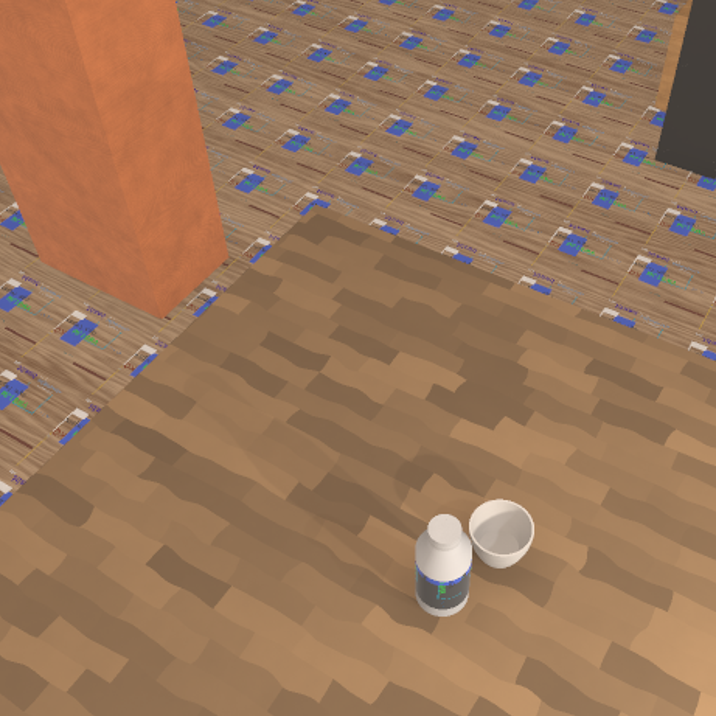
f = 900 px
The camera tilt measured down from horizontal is 48°.
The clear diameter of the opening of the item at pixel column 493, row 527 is 59 mm.
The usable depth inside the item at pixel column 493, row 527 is 39 mm.
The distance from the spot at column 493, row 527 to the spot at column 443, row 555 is 133 mm.
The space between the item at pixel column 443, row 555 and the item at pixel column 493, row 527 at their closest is 16 mm.
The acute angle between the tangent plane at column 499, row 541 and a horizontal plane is 0°.
